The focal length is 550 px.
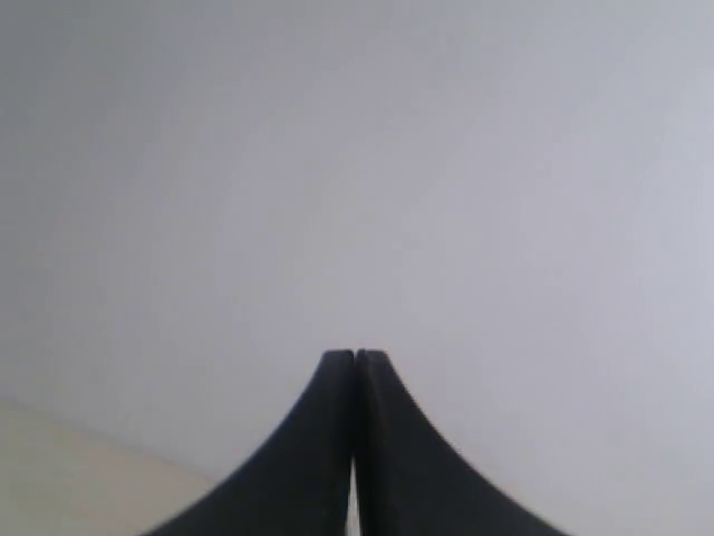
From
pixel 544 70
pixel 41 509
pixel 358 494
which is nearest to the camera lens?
pixel 358 494

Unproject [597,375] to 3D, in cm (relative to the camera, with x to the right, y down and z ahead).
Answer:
(28.7, 15.7, 65.7)

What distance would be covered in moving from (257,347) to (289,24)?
363mm

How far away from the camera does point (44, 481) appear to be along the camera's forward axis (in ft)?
1.758

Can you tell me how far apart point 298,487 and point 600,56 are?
63.0 centimetres

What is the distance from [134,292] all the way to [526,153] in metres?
0.463

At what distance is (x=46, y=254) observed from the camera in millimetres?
604

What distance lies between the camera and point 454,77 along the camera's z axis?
594mm

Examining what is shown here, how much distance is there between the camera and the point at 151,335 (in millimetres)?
632

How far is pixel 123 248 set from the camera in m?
0.613

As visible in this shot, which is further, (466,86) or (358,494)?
(466,86)

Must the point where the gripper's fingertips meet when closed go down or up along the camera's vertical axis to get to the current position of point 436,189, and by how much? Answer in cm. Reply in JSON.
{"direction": "up", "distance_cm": 9.3}

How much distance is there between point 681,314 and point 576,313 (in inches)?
4.69

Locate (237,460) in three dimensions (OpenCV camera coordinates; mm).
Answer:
(-142, 262, 666)

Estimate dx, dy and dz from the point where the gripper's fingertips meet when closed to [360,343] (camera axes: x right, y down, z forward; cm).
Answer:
(0.5, 8.7, 53.1)

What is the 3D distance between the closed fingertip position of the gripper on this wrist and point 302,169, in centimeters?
51.2

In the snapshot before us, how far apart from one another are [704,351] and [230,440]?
1.868 ft

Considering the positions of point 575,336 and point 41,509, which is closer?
point 41,509

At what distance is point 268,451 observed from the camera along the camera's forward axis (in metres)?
0.077

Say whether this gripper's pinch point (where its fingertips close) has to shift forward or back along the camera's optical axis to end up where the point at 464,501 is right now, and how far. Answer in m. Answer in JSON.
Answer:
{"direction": "back", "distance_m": 0.055}

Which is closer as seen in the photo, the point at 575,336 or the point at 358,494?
the point at 358,494

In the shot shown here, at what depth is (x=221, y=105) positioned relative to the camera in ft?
1.962

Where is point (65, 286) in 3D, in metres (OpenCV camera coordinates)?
(-0.320, 0.048, 0.612)

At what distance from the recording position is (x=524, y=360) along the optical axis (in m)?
0.655

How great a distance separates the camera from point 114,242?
61.1cm

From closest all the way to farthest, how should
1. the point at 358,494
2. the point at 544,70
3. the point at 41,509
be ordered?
the point at 358,494 < the point at 41,509 < the point at 544,70

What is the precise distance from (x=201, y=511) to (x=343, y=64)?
1.890ft
